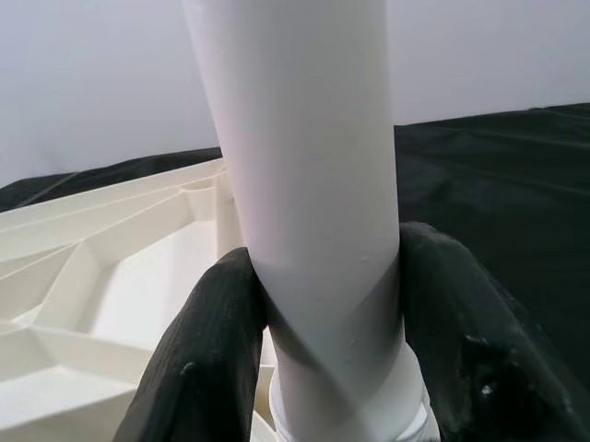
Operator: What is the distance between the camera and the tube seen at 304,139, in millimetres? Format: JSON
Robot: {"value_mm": 64}
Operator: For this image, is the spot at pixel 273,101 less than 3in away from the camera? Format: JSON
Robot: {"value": true}
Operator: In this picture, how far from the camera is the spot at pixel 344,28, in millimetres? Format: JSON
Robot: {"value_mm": 59}
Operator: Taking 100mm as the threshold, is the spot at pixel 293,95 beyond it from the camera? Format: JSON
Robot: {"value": false}
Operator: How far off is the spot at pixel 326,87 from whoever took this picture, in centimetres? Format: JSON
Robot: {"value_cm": 6.2}
